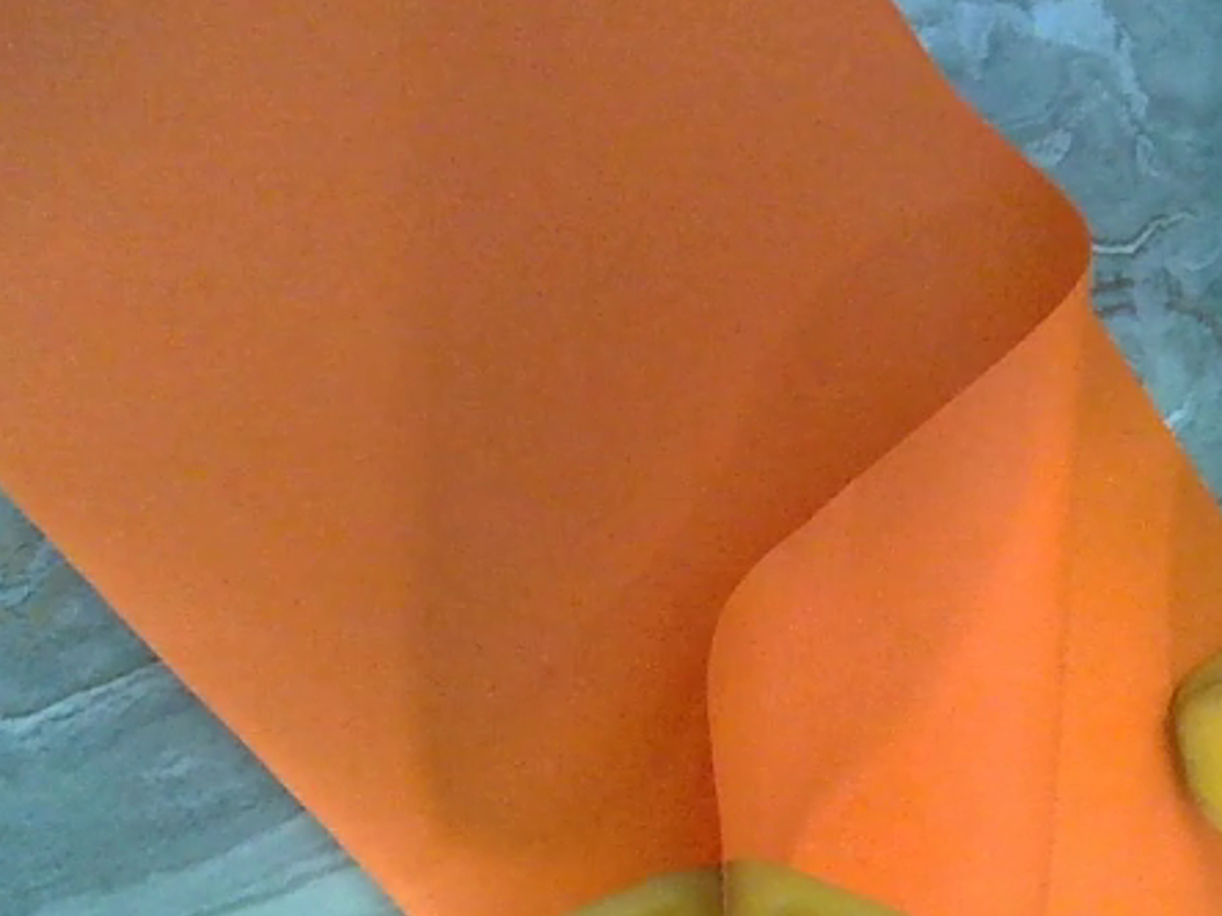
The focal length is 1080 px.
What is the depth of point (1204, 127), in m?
0.135
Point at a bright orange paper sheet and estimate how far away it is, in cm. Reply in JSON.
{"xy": [430, 259], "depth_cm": 9.6}
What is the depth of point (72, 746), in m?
0.085
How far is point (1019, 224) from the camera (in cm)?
12.1
